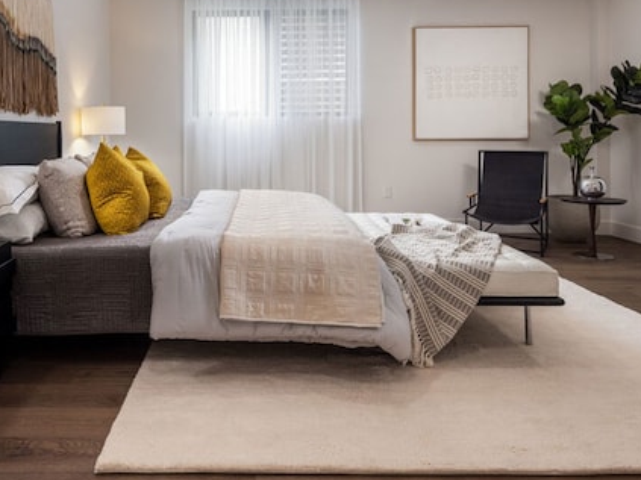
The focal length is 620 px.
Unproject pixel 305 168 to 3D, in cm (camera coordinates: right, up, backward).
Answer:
(-16, 74, -633)

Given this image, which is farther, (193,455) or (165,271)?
(165,271)

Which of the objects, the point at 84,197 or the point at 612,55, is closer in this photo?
the point at 84,197

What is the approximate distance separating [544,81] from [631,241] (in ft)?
6.00

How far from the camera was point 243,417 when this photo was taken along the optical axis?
2238 millimetres

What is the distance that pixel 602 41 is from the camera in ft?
20.9

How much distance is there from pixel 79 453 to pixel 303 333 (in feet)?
3.23

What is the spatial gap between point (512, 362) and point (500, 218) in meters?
3.02

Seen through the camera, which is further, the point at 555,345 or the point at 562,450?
the point at 555,345

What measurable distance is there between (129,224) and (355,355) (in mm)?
1274

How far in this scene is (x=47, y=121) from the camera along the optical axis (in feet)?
14.1

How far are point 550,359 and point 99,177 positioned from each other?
2.35 m

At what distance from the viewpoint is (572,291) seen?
4170 millimetres

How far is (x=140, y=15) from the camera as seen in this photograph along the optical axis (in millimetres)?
6115

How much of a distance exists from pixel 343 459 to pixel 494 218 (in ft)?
13.5

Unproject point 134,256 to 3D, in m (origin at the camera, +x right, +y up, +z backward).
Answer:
(-0.83, -0.07, -2.71)

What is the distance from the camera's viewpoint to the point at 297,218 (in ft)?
10.4

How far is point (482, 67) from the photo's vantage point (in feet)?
21.0

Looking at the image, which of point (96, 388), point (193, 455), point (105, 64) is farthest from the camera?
point (105, 64)

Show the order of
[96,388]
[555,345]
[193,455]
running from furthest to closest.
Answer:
1. [555,345]
2. [96,388]
3. [193,455]

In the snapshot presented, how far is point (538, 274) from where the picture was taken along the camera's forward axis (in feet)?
9.39

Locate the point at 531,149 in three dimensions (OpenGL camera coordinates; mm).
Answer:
(2200, 958, -6565)

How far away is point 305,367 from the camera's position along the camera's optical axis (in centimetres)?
273
